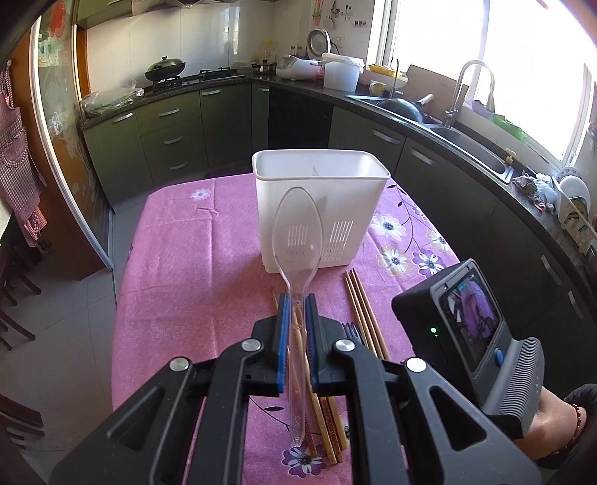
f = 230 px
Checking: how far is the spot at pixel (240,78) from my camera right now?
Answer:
roughly 132.7 cm
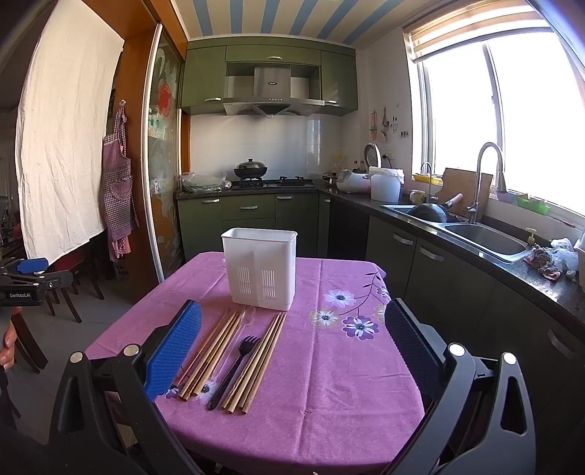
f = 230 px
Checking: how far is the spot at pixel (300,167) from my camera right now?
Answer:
roughly 243.4 cm
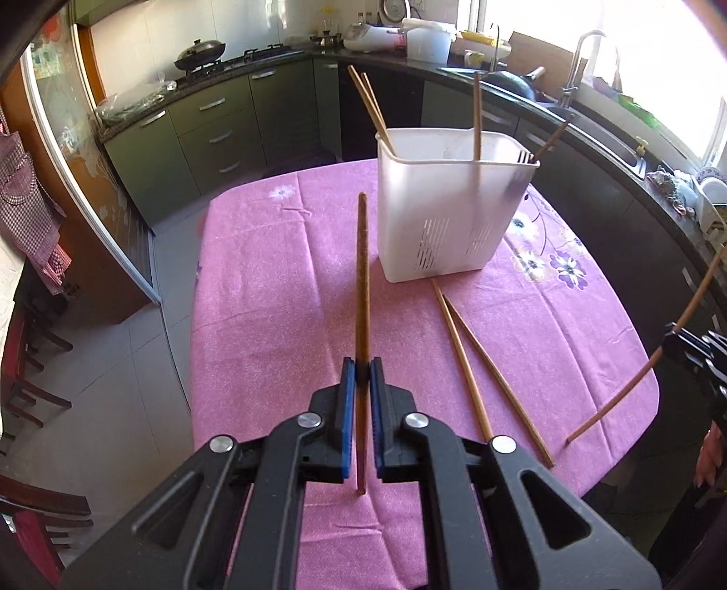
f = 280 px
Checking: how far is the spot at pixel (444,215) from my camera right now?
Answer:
roughly 23.2 cm
